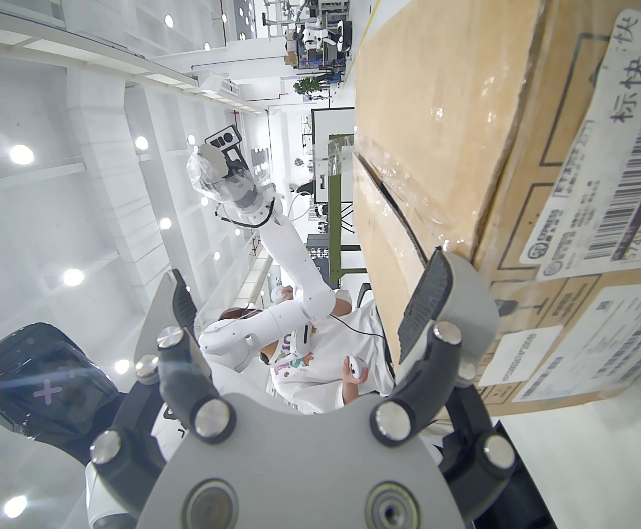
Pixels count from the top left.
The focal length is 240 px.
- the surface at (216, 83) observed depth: 575.9 cm
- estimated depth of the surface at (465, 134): 8.4 cm
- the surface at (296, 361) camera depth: 88.6 cm
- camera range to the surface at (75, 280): 351.3 cm
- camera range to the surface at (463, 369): 7.3 cm
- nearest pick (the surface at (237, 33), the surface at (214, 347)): the surface at (214, 347)
